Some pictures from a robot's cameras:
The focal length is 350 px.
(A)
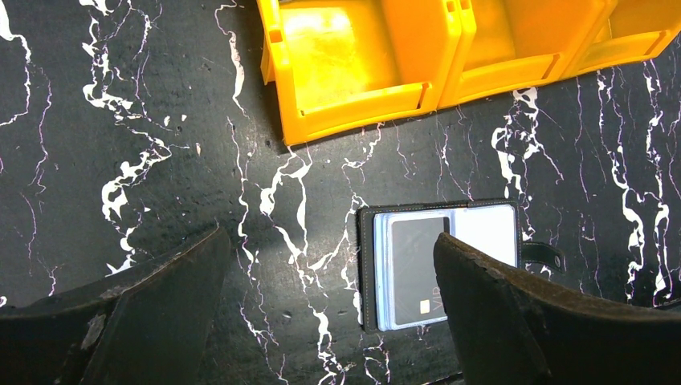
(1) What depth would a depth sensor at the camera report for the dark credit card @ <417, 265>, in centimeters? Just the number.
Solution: 28.6
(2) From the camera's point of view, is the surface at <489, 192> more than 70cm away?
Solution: no
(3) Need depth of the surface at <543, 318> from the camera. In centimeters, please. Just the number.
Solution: 7.1
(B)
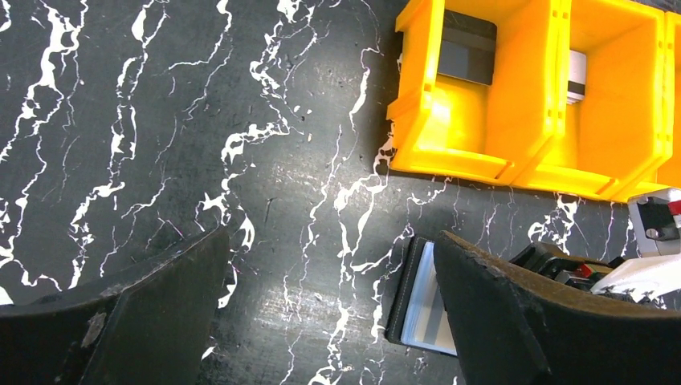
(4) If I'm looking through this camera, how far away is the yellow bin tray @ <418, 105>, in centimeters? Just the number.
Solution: 26.1
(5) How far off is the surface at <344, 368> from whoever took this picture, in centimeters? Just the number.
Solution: 31.2
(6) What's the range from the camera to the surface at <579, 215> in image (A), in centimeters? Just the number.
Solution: 34.3
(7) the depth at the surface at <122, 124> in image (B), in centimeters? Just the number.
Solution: 28.0
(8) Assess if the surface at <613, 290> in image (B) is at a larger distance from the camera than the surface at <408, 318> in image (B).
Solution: no
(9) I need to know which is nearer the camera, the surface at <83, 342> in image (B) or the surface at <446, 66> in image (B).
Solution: surface at <83, 342> in image (B)
